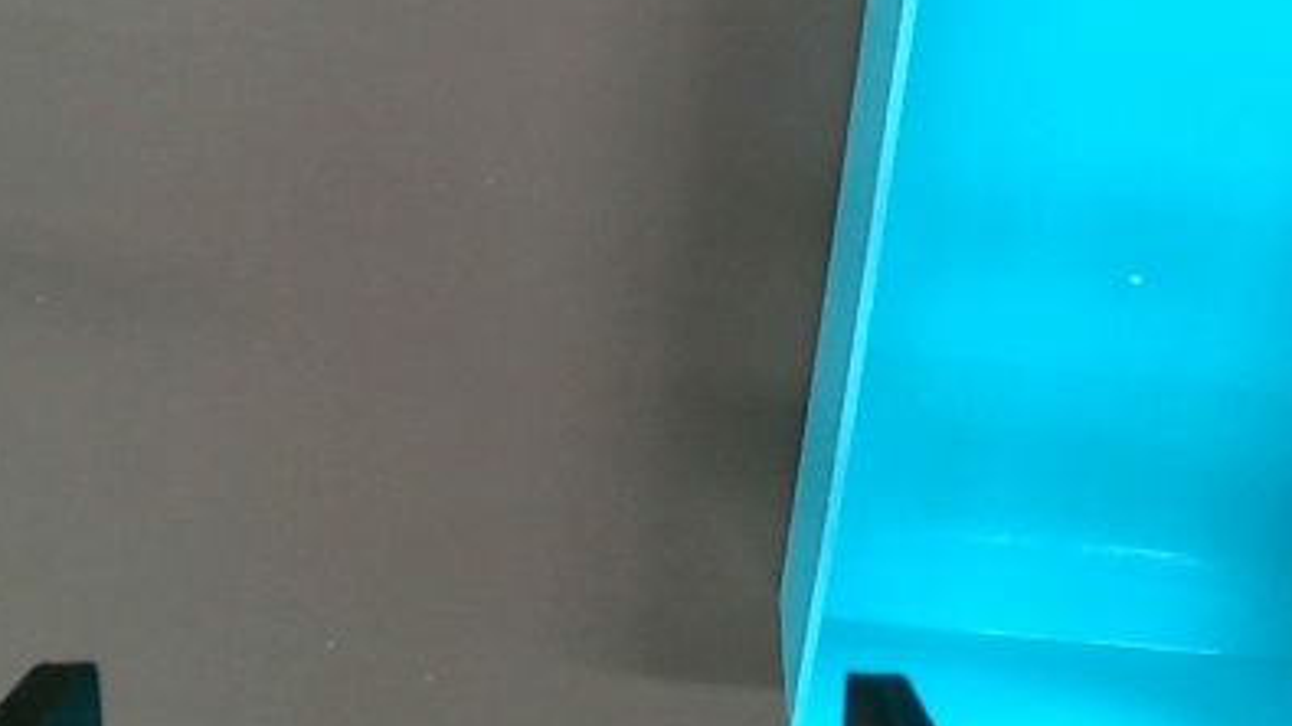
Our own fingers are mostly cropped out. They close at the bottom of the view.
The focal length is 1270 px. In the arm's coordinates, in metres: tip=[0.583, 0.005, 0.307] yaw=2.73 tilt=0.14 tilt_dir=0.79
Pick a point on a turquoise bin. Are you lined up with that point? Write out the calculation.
Turquoise bin: pixel (1202, 466)
Going straight down, the gripper lands at: (571, 200)
Error right in the picture ≈ 0.239 m
Error up in the picture ≈ -0.103 m
Picture right, in the arm's axes = (cos(yaw), sin(yaw)) = (cos(2.73), sin(2.73)) = (-0.916, 0.400)
Picture up, in the arm's axes = (-sin(yaw), cos(yaw)) = (-0.400, -0.916)
Move = error right × picture right + error up × picture up = 0.239 × (-0.916, 0.400) + (-0.103) × (-0.400, -0.916) = (-0.178, 0.190) m
Goal = tip + move = (0.583, 0.005) + (-0.178, 0.190) = (0.405, 0.195) m
Distance to move = √((-0.178)² + 0.190²) = 0.260 m
Lined up (within 0.02 m)? 0.260 ≥ 0.02, so no
